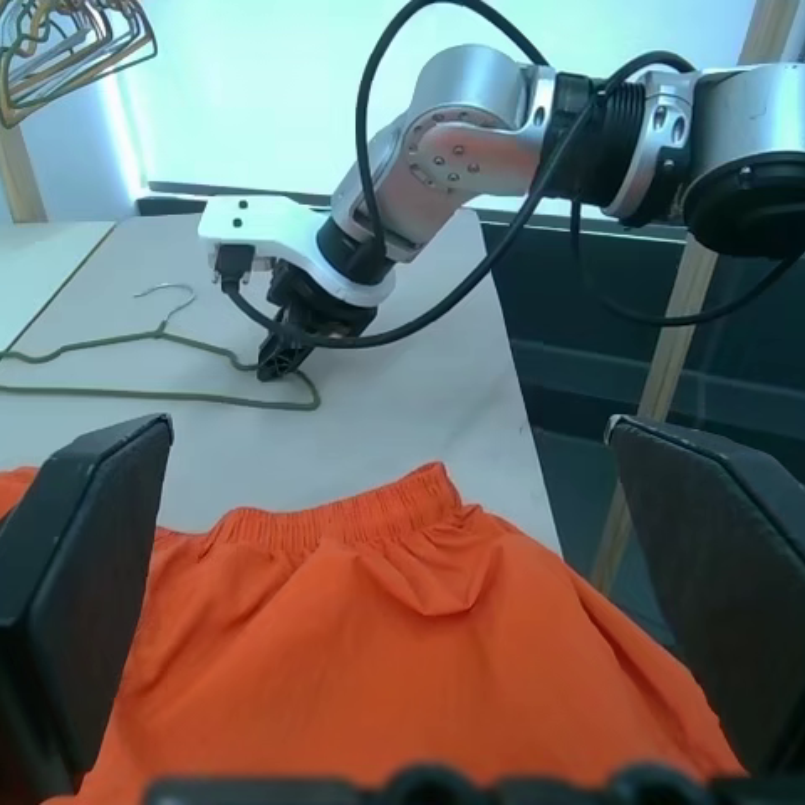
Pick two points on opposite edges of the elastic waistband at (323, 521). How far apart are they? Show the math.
Real size ~ 10.5 cm
Opposite edges: (232, 543), (455, 491)
Size in the image = sqrt((455 - 232)**2 + (543 - 491)**2) = 229 px
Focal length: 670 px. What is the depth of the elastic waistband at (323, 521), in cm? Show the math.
Depth = focal length * real size / size in the image = 670 * 10.5 / 229 = 30.7 cm
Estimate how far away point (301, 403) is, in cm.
42.4
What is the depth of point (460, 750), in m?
0.229
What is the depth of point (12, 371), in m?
0.491
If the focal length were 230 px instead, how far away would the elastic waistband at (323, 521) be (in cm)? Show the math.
Depth = focal length * real size / size in the image = 230 * 10.5 / 229 = 10.5 cm
